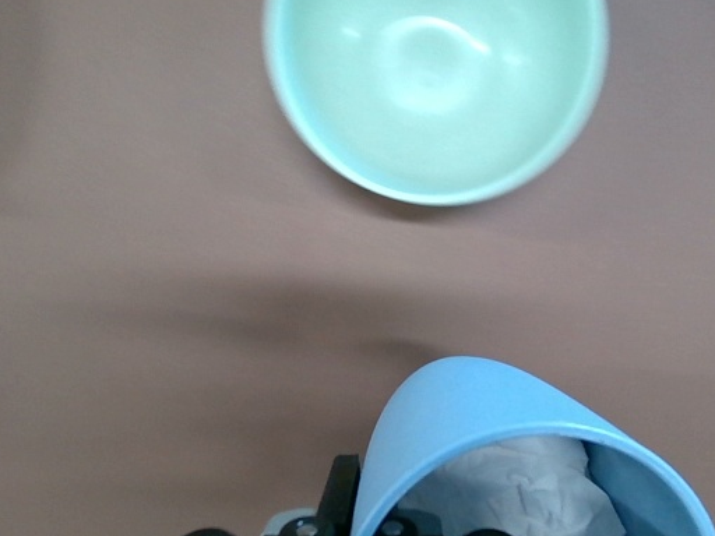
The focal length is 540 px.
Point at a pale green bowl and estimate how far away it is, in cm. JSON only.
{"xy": [437, 67], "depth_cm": 25.9}
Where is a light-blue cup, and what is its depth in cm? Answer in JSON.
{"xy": [462, 404], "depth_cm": 13.5}
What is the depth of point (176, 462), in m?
0.28
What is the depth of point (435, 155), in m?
0.26
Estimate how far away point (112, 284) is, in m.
0.27
